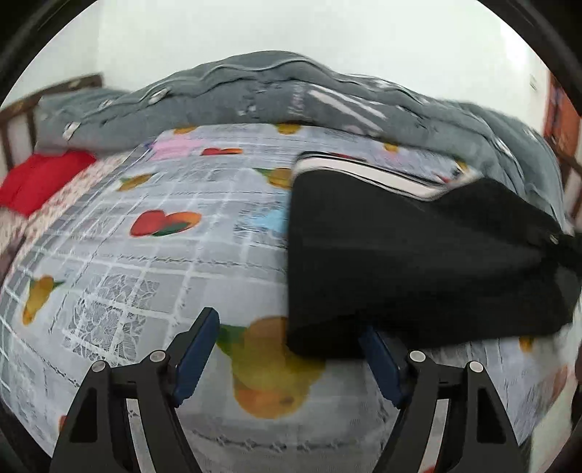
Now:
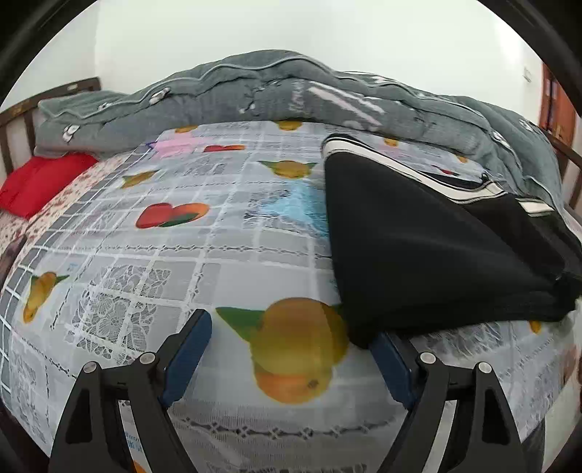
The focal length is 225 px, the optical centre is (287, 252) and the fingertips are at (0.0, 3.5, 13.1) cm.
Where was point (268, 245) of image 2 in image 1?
[255, 261]
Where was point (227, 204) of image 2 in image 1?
[219, 214]
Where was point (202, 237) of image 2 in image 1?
[192, 250]
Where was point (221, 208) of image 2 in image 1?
[213, 218]
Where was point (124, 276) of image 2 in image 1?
[117, 286]
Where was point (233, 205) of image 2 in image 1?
[225, 216]
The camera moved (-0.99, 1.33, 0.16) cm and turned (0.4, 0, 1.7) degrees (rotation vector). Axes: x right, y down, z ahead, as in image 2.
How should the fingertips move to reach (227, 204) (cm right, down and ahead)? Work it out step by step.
Match in image 1: (219, 214)
Lens distortion: small
Without the rotation = (219, 214) rotated by (-0.4, 0, -1.7) degrees = (218, 218)
Disparity in y = 218 − 204 = 14 px
Pixels from centre = 218 − 252 = -34 px
Depth = (focal length × move down − pixels from centre × move ahead) / disparity = (225 × 1.33 − (-34) × 0.16) / 14 = (299.25 − (-5.44)) / 14 = 304.69 / 14 = 21.8 cm
Right of the camera ≈ -6.0 cm
Down from the camera ≈ -4.8 cm
Offset = (right, down, depth) − fingertips = (-6.0, -4.8, 21.8) − (0.0, 3.5, 13.1) = (-6.0, -8.3, 8.7) cm
Is that point where the fingertips would close? no
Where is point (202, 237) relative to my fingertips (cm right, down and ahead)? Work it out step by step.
Match in image 1: (192, 250)
Lens distortion: small
Without the rotation = (192, 250) rotated by (-0.4, 0, -1.7) degrees = (192, 254)
Disparity in y = 254 − 237 = 17 px
Pixels from centre = 254 − 252 = 2 px
Depth = (focal length × move down − pixels from centre × move ahead) / disparity = (225 × 1.33 − 2 × 0.16) / 17 = (299.25 − 0.32) / 17 = 298.93 / 17 = 17.6 cm
Right of the camera ≈ -7.0 cm
Down from the camera ≈ -1.2 cm
Offset = (right, down, depth) − fingertips = (-7.0, -1.2, 17.6) − (0.0, 3.5, 13.1) = (-7.0, -4.7, 4.5) cm
Is that point where the fingertips would close? no
